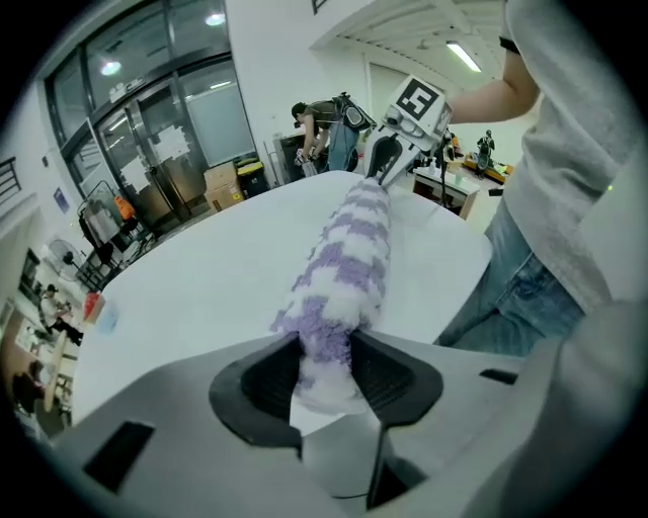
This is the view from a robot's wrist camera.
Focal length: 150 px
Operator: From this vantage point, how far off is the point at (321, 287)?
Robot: Close to 124 mm.
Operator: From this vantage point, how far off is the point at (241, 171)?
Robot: Close to 2710 mm.
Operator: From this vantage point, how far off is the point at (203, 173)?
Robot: Close to 2644 mm.
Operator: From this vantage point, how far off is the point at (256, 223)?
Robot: Close to 375 mm.
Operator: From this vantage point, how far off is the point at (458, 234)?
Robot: Close to 273 mm.
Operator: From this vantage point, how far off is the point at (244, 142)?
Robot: Close to 2763 mm.
